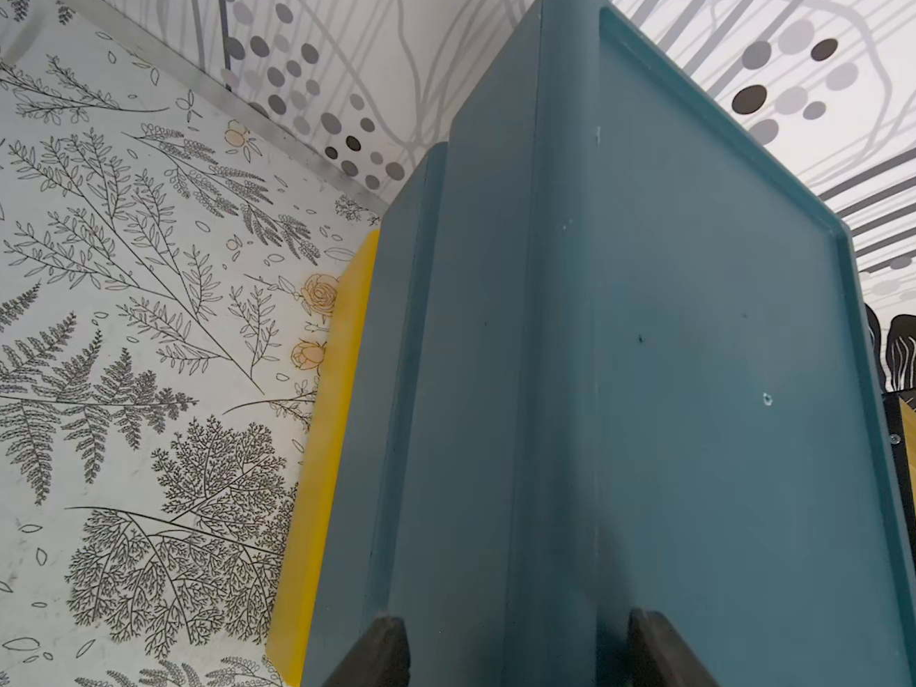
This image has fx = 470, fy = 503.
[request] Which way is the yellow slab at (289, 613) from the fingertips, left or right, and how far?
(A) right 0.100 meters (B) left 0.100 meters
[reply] B
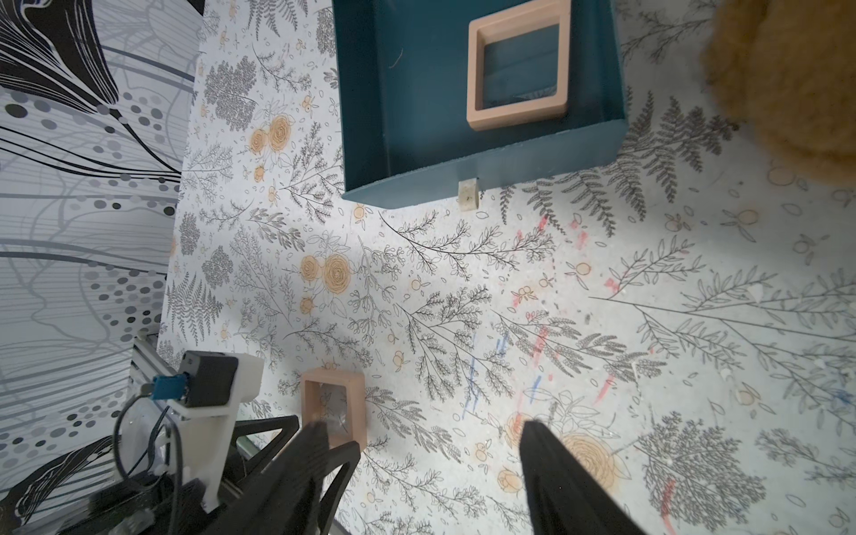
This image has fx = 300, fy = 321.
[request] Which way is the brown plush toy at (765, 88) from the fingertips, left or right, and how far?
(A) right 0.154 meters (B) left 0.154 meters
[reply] A
